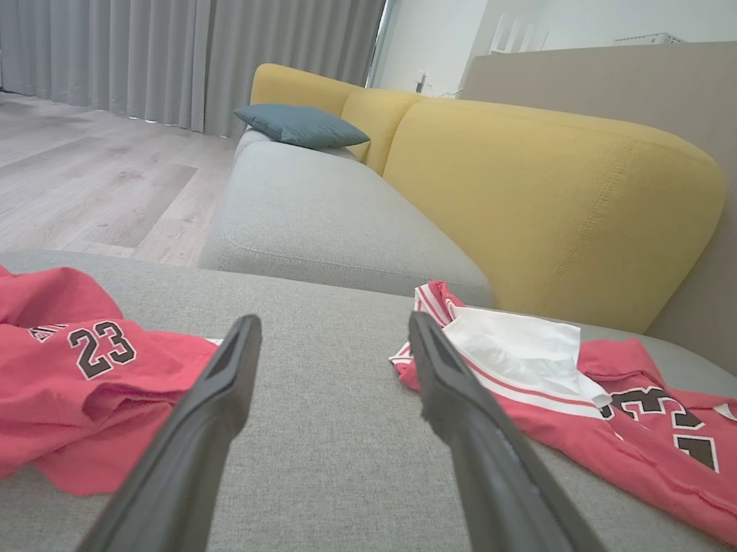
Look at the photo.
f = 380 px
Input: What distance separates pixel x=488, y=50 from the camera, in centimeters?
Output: roughly 176.9 centimeters
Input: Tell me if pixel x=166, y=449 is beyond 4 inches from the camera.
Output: no
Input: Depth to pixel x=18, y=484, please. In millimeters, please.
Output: roughly 165 millimeters
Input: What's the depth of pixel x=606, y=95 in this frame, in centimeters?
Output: roughly 106.2 centimeters
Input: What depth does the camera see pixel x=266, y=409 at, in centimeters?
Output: roughly 25.6 centimeters
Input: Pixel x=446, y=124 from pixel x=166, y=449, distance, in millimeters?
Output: roughly 1278 millimeters
